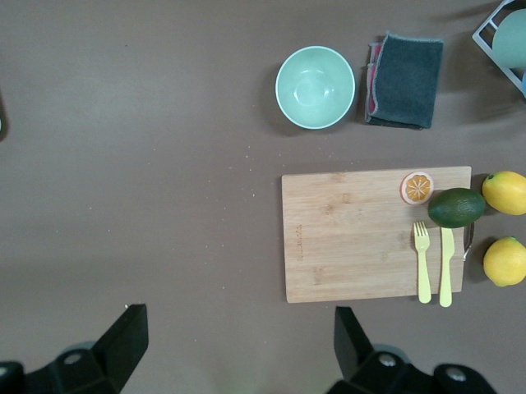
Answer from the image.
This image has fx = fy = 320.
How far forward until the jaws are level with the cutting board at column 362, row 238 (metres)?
0.394 m
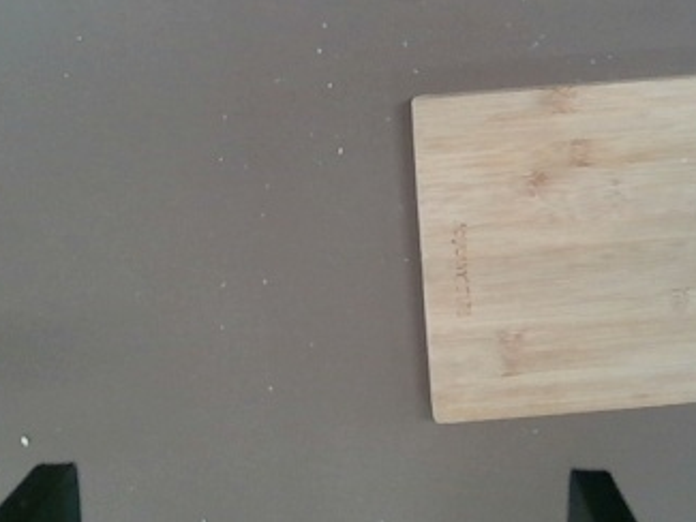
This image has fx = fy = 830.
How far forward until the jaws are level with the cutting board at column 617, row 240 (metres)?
0.403 m
